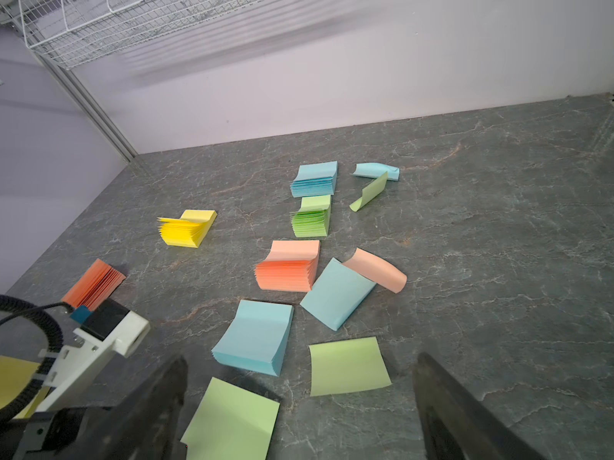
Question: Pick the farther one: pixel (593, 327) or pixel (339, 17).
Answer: pixel (339, 17)

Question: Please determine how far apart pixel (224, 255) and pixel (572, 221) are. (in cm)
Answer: 47.7

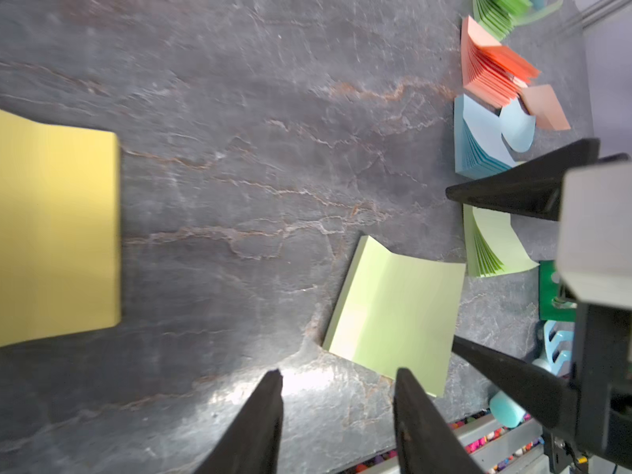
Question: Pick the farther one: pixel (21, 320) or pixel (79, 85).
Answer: pixel (79, 85)

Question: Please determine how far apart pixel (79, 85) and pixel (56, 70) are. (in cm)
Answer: 0.9

